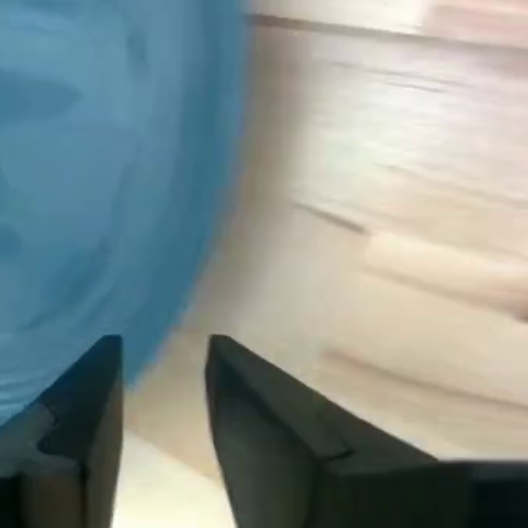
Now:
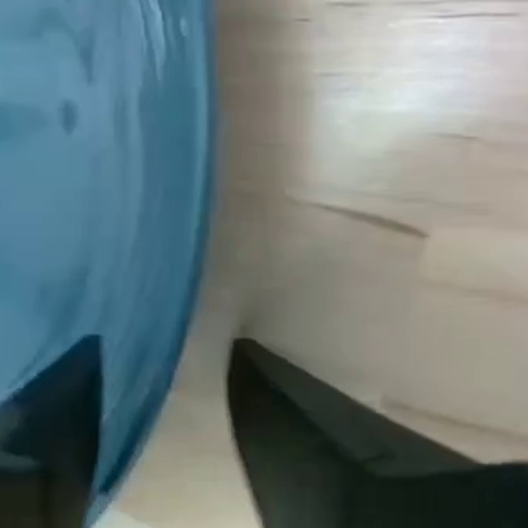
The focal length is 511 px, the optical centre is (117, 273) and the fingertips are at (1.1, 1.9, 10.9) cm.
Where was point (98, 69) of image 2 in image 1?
[147, 64]
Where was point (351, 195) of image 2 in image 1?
[318, 199]
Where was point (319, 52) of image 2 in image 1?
[311, 95]
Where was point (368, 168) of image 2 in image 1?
[333, 182]
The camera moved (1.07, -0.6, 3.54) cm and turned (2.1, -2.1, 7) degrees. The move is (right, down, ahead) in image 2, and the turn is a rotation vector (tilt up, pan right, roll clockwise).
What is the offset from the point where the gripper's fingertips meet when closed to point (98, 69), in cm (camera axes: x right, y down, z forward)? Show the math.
Match in image 1: (147, 64)
Lens distortion: small
Without the rotation = (147, 64) rotated by (-2.1, 2.1, -7) degrees = (141, 82)
Disparity in x = 141 - 98 = 43 px
Pixels from centre = 141 - 117 = 24 px
Depth = (focal length * move right - pixels from centre * move ahead) / disparity = (511 * 1.07 - 24 * 3.54) / 43 = (546.77 - 84.96) / 43 = 461.81 / 43 = 10.7 cm
Right of the camera = (x - centre x) * depth / focal length = (98 - 117) * 10.7 / 511 = -0.4 cm
Down from the camera = (y - centre y) * depth / focal length = (69 - 273) * 10.7 / 511 = -4.3 cm
From the fingertips = (right, down, depth) - fingertips = (-0.4, -4.3, 10.7) - (1.1, 1.9, 10.9) = (-1.5, -6.2, -0.2) cm
Between the fingers? no
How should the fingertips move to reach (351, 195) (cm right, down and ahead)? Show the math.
Match in image 1: (318, 199)
Lens distortion: small
Without the rotation = (318, 199) rotated by (-2.1, 2.1, -7) degrees = (329, 192)
Disparity in x = 329 - 351 = -22 px
Pixels from centre = 329 - 117 = 212 px
Depth = (focal length * move right - pixels from centre * move ahead) / disparity = (511 * 1.07 - 212 * 3.54) / (-22) = (546.77 - 750.48) / (-22) = -203.71 / (-22) = 9.3 cm
Right of the camera = (x - centre x) * depth / focal length = (351 - 117) * 9.3 / 511 = 4.3 cm
Down from the camera = (y - centre y) * depth / focal length = (195 - 273) * 9.3 / 511 = -1.4 cm
From the fingertips = (right, down, depth) - fingertips = (4.3, -1.4, 9.3) - (1.1, 1.9, 10.9) = (3.2, -3.3, -1.6) cm
Between the fingers? no
